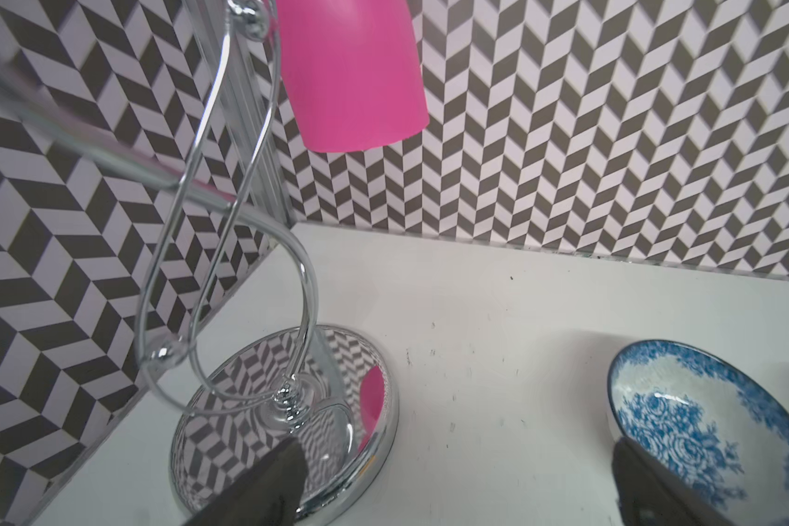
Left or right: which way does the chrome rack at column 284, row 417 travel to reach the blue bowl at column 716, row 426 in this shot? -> right
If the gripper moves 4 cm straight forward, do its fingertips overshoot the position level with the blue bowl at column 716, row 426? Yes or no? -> no
